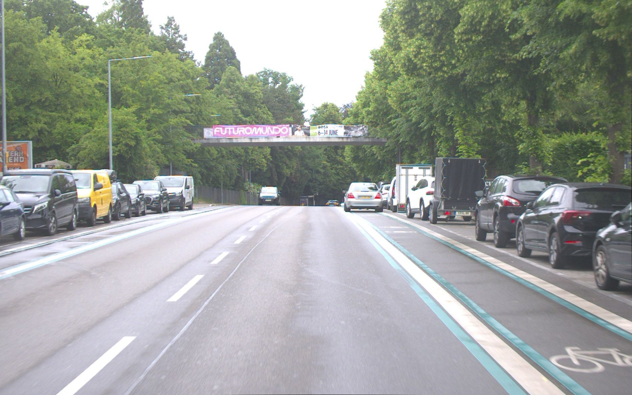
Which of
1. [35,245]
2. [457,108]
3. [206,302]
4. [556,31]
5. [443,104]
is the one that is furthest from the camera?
[443,104]

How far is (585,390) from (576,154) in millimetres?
44337

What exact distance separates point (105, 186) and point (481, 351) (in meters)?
30.3

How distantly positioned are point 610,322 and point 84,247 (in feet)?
51.4

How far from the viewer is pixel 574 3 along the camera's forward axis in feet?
84.0

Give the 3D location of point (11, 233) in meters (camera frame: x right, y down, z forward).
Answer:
(-7.40, 0.98, 27.63)

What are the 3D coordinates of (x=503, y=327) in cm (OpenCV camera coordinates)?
(192, 134, 1143)

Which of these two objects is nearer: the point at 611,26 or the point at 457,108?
the point at 611,26

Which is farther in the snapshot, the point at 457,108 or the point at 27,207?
the point at 457,108

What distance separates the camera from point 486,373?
873 centimetres

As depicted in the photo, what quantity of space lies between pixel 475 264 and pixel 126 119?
57506 millimetres

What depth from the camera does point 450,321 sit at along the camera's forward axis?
11.9 m

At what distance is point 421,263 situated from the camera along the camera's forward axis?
19.3 meters

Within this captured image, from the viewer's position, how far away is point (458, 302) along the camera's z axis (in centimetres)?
1377

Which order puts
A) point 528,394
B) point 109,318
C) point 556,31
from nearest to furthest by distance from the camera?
point 528,394
point 109,318
point 556,31

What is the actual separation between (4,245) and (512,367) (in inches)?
766

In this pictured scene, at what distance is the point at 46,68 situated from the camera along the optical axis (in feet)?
260

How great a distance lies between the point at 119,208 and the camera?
41.7m

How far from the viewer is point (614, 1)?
24882 mm

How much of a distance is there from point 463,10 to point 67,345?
26.6 metres

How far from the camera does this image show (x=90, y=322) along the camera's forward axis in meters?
11.8

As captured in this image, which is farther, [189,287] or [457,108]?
[457,108]

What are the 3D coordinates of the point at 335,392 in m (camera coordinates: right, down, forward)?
(0.16, 1.39, 7.95)
